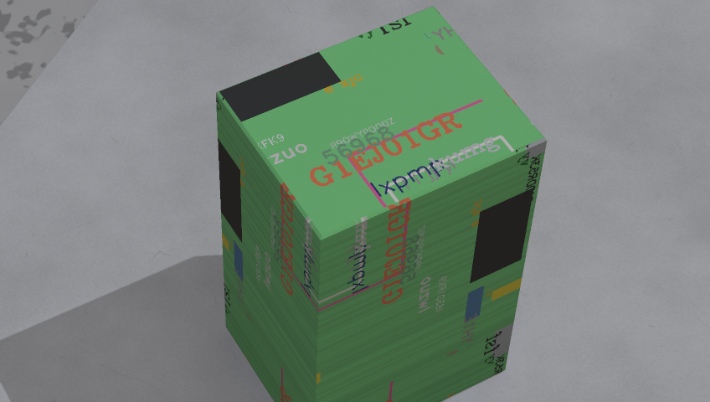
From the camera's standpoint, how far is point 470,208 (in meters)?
0.499

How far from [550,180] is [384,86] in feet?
0.501

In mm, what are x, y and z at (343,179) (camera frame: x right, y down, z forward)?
(-3, -6, 482)

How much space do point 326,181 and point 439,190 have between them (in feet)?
0.104

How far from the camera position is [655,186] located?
2.102 feet

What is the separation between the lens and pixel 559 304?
1.988 feet

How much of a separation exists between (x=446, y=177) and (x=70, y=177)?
198 millimetres

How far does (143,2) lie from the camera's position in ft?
2.269

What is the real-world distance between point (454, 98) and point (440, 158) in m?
0.023

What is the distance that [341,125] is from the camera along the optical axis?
1.622 feet

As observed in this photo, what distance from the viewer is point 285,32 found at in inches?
26.92

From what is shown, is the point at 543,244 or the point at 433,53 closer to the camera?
the point at 433,53

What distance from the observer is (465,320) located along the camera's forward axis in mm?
547

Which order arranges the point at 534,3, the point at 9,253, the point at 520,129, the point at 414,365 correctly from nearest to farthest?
the point at 520,129
the point at 414,365
the point at 9,253
the point at 534,3

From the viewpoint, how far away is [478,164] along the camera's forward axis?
0.487 metres

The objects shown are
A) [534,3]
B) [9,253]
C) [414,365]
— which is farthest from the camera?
[534,3]

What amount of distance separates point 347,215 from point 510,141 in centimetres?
5.4

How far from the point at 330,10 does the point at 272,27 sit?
0.081 feet

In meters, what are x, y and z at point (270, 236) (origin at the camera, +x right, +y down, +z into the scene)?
(-0.025, 0.010, 0.509)

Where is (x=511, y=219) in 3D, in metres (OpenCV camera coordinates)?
(0.046, 0.006, 0.516)

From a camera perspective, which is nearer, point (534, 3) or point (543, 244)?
point (543, 244)

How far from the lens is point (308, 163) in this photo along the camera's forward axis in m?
0.485
